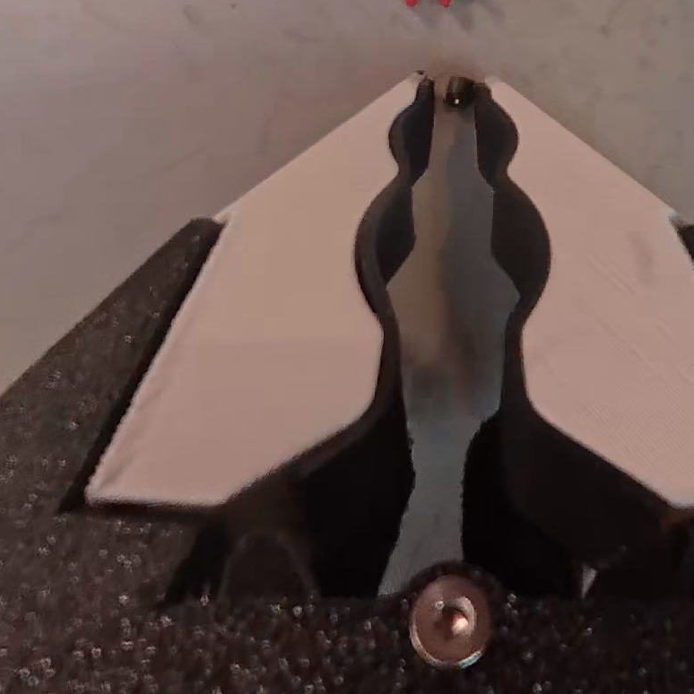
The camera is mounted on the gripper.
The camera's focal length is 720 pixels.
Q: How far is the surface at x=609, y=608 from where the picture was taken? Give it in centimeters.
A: 5.9 cm
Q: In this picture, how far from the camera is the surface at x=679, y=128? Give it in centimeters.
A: 13.8 cm
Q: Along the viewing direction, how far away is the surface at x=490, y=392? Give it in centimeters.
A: 15.0 cm
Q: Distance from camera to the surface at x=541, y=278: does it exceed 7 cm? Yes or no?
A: yes
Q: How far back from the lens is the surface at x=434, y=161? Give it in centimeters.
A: 14.6 cm
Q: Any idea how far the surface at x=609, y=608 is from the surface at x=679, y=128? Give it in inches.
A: 4.5 in
